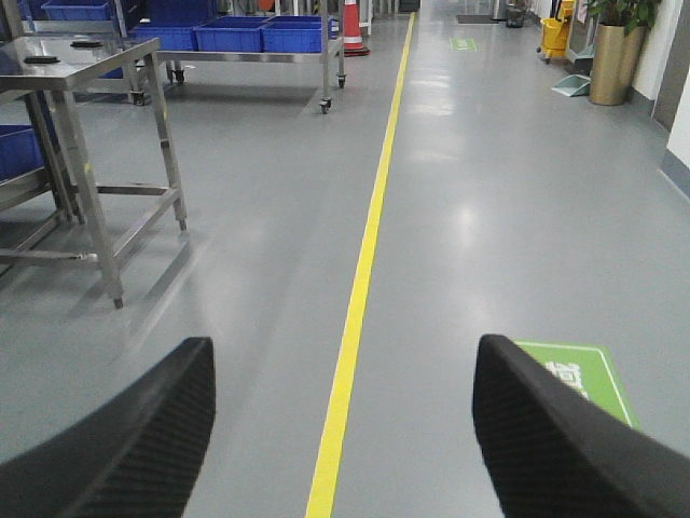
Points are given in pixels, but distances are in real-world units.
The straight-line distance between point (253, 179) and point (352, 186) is 0.5 m.
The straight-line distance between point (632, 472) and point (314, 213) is 2.3 m.
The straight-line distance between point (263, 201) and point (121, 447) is 2.4 m.
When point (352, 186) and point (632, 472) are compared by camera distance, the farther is point (352, 186).
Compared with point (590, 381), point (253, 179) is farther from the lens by 1.3 m.
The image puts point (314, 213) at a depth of 2.4 m.
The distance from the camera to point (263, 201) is 2.5 m.
